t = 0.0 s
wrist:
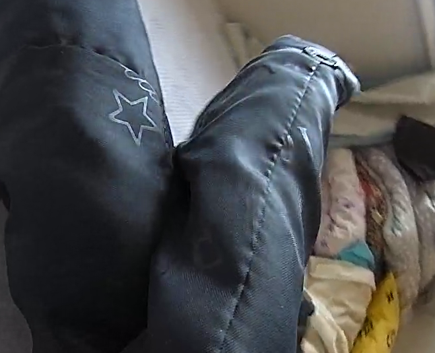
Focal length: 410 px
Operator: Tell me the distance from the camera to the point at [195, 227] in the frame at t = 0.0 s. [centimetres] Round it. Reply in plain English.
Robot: Its depth is about 9 cm.
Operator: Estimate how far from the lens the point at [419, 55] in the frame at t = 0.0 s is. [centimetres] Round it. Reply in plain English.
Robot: It's roughly 99 cm from the lens.
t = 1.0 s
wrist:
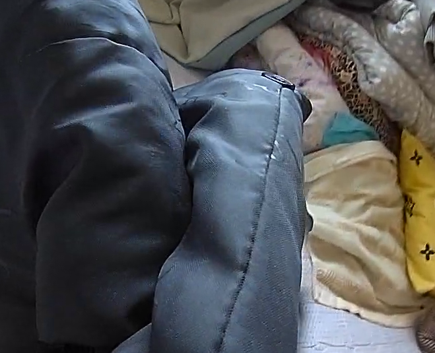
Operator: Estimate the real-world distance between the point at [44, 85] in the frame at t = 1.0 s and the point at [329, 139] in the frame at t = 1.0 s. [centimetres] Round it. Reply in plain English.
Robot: 65 cm or so.
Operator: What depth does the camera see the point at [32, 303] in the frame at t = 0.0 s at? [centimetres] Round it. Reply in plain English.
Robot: Roughly 9 cm.
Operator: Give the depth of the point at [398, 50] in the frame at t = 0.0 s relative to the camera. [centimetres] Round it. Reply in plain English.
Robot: 99 cm from the camera.
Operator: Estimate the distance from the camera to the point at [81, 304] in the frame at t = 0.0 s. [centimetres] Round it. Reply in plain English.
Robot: 8 cm, roughly.
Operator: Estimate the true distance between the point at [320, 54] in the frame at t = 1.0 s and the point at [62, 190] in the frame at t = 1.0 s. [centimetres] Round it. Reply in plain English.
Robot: Close to 78 cm.
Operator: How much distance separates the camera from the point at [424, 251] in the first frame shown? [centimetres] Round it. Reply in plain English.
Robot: Approximately 90 cm.
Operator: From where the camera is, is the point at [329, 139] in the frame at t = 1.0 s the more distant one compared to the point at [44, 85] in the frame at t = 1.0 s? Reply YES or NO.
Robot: YES
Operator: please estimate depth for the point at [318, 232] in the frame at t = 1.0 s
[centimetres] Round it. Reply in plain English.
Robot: Its depth is about 61 cm.
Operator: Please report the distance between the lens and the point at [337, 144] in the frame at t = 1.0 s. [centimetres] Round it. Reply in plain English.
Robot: Somewhere near 70 cm.
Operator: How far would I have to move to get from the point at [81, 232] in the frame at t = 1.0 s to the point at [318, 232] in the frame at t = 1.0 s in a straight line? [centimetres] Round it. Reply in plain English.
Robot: It comes to 57 cm.
